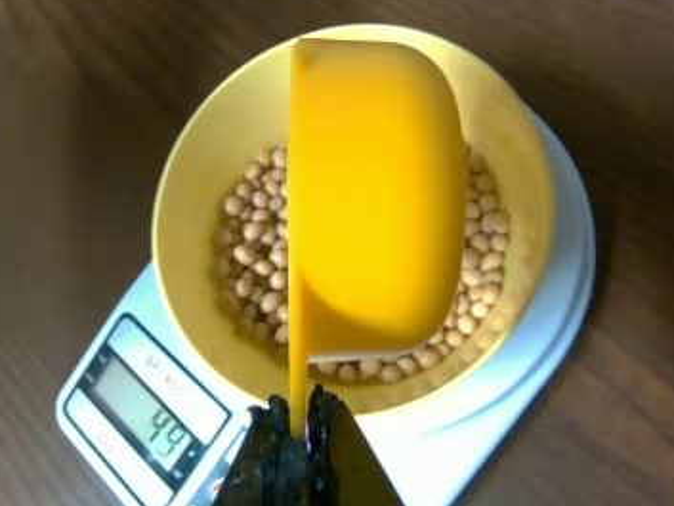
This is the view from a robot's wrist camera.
Operator: what depth is point (x=562, y=46) at
Use meters.
Robot: Roughly 0.265 metres
Operator: what depth is point (x=631, y=325) at
Use meters.
Robot: Roughly 0.233 metres
Operator: what depth is point (x=123, y=497) at
Use meters.
Robot: Roughly 0.251 metres
Operator: what depth is point (x=472, y=422) at
Use meters.
Robot: Roughly 0.215 metres
Operator: what depth is point (x=579, y=398) at
Use meters.
Robot: Roughly 0.231 metres
Operator: what depth is point (x=235, y=193) at
Use meters.
Robot: Roughly 0.222 metres
